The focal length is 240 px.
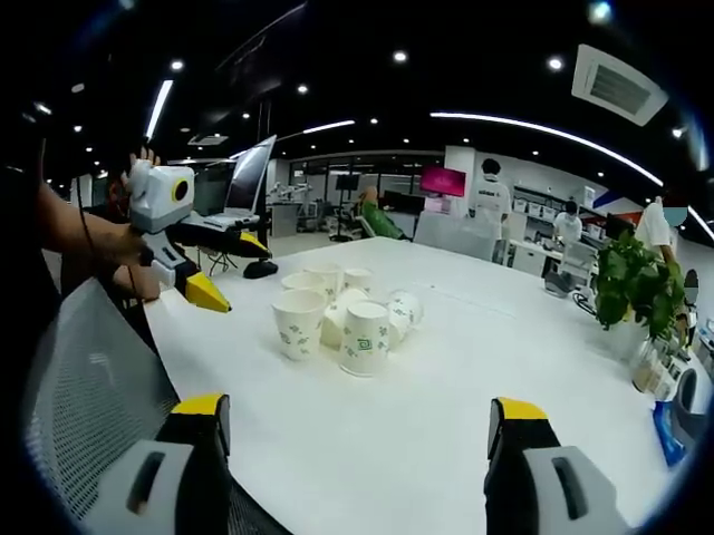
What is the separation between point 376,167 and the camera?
4.895 m

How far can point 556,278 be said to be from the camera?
66.8 cm

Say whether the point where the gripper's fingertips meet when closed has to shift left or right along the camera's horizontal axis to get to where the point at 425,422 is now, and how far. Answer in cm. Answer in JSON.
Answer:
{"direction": "right", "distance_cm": 6.5}

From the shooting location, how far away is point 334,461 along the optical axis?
175 mm

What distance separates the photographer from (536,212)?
3480 millimetres

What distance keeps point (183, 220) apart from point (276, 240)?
4.474 m

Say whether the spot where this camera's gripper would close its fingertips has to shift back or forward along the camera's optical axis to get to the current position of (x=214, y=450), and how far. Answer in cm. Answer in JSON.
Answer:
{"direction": "back", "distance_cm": 7.6}

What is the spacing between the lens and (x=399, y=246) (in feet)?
3.757

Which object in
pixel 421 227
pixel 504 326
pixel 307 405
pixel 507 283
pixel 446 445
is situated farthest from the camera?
pixel 421 227

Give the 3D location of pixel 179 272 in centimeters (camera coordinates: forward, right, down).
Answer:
(17.5, -16.8, -1.3)

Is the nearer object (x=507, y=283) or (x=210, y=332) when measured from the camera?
(x=210, y=332)

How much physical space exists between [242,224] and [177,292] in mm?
250

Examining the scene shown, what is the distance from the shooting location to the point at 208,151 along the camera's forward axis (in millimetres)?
4396

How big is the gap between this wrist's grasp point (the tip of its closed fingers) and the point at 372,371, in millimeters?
179

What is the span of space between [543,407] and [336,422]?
0.945ft

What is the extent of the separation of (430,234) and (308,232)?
4.255 m

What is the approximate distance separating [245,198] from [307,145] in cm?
537.2

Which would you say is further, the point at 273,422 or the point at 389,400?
the point at 389,400

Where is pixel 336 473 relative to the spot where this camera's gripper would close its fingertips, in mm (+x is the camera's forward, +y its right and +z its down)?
(36, -31, 114)

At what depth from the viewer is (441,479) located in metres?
0.155

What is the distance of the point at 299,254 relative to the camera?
0.848m

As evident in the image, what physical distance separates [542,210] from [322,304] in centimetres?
505.5

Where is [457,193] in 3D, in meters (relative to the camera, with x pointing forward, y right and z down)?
(2.695, 1.303, -1.217)

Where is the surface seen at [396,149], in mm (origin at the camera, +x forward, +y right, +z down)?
(4676, 887, -3131)

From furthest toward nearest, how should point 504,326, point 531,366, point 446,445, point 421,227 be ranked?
point 421,227, point 504,326, point 531,366, point 446,445

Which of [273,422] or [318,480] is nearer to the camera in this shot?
[318,480]

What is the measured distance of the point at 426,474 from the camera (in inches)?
6.41
